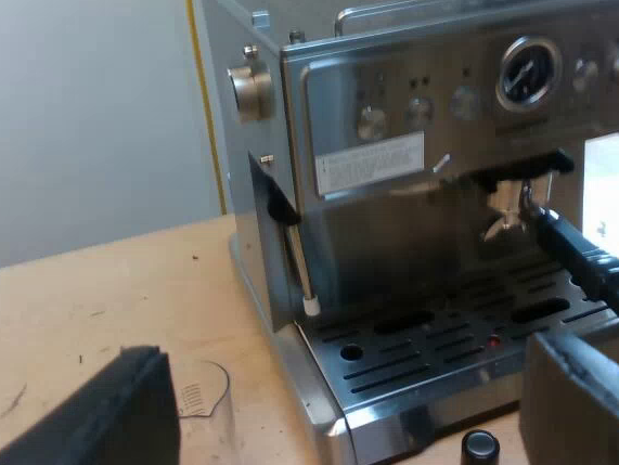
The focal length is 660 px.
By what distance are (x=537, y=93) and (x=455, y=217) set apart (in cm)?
18.5

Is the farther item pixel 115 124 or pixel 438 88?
pixel 115 124

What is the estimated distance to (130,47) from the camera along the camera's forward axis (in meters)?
1.147

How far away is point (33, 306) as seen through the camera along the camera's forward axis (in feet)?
2.336

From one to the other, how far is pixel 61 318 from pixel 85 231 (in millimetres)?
620

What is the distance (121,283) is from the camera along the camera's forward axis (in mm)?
732

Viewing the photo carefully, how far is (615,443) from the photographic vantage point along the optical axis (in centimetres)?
8.5

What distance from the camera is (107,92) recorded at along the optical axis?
116.7 cm

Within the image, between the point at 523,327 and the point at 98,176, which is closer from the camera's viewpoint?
the point at 523,327

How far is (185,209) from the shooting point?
133.1cm

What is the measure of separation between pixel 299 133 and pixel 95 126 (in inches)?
35.90

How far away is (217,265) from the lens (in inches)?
29.26

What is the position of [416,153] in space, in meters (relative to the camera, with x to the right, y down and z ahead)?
(0.064, -0.047, 0.392)

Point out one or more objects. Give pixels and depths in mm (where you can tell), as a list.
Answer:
- drip tray (441, 349): 520 mm
- steel espresso machine (430, 181): 405 mm
- clear measuring glass (208, 414)
- round gauge (528, 73): 391 mm
- metal holder (508, 222): 522 mm

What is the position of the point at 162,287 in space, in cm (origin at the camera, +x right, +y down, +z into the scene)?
(-15.9, 6.0, 71.7)

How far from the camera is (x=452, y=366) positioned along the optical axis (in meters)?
0.503

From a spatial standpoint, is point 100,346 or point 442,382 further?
point 100,346

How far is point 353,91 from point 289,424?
0.300m
